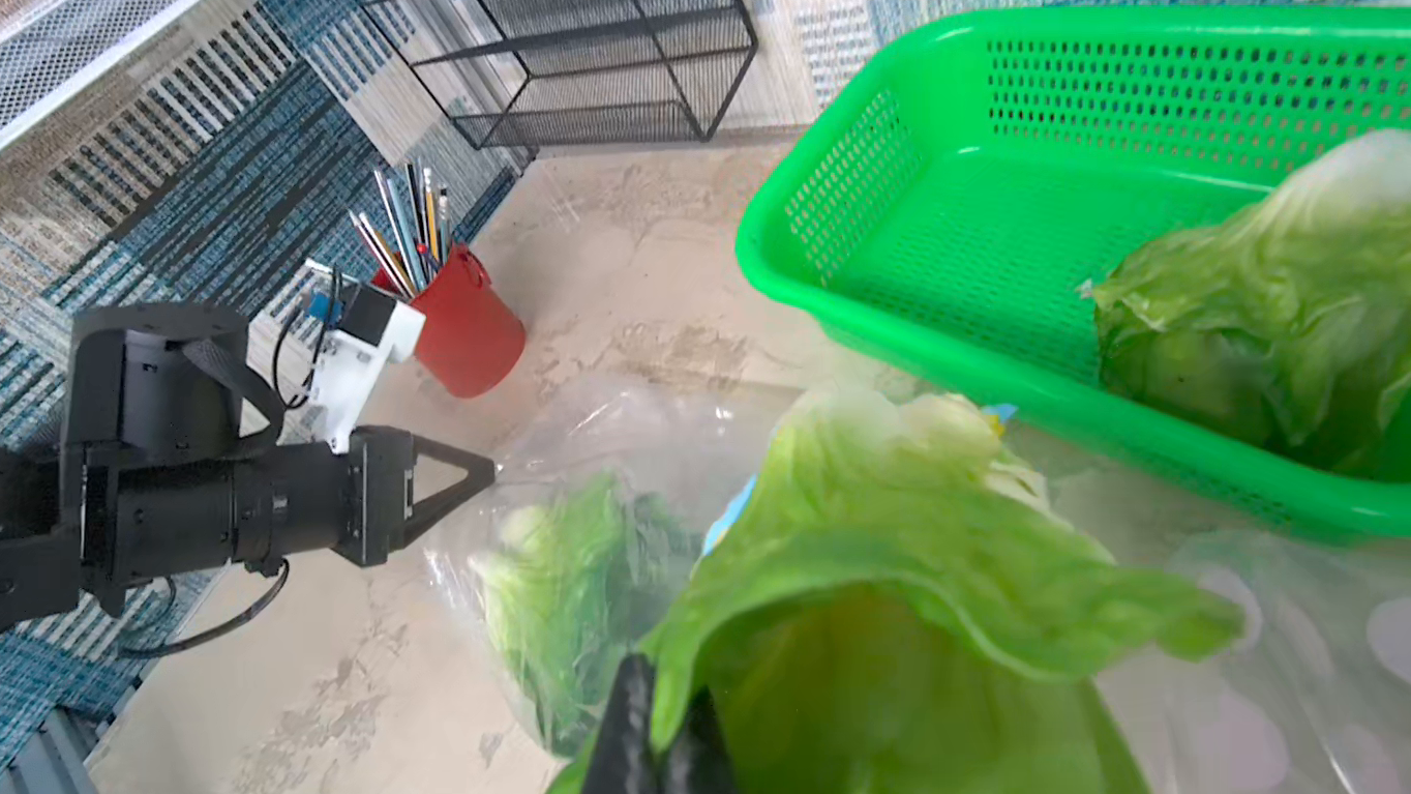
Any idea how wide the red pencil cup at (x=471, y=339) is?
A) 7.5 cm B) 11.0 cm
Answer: B) 11.0 cm
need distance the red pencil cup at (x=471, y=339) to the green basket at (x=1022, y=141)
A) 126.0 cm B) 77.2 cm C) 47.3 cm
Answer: C) 47.3 cm
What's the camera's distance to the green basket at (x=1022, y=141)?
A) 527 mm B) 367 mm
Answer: A) 527 mm
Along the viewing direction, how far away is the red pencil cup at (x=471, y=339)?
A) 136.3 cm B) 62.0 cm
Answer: B) 62.0 cm
